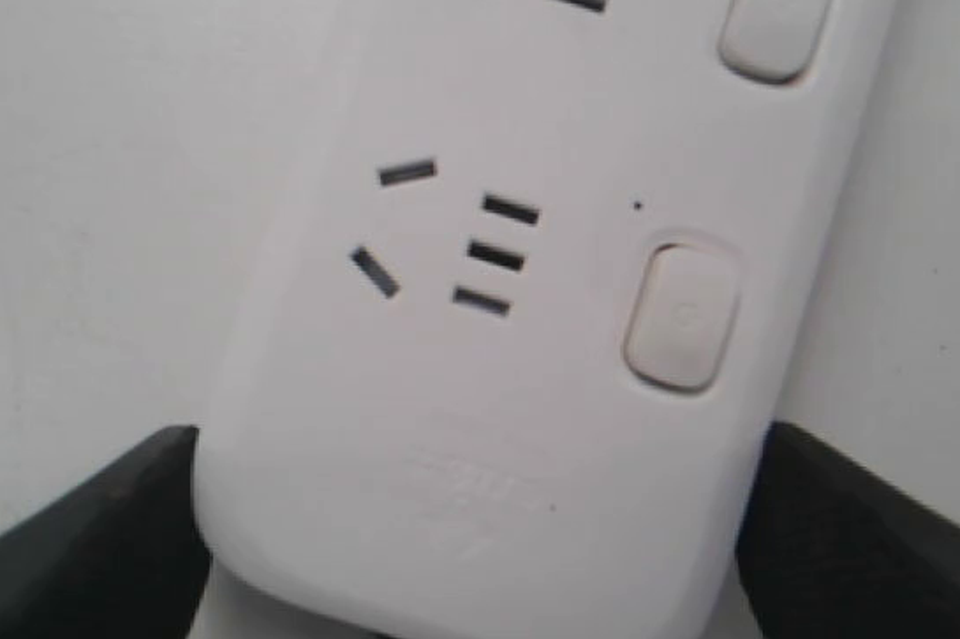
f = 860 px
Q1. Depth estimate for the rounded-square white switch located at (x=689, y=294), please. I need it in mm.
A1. 111 mm.

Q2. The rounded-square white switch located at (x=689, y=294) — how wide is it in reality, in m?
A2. Something like 0.012 m.

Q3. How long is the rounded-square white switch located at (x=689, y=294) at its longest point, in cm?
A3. Roughly 1.8 cm.

